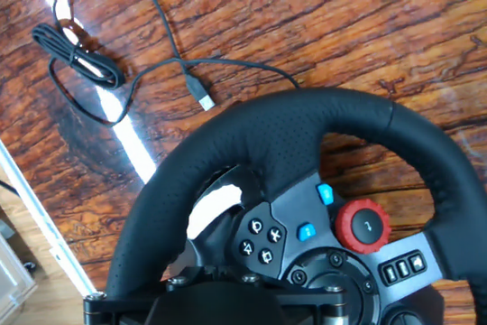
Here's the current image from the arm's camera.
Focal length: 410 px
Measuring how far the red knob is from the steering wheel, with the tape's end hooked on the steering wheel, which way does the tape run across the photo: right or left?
right
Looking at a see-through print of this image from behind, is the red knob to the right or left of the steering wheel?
left
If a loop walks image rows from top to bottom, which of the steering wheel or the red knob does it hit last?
the red knob
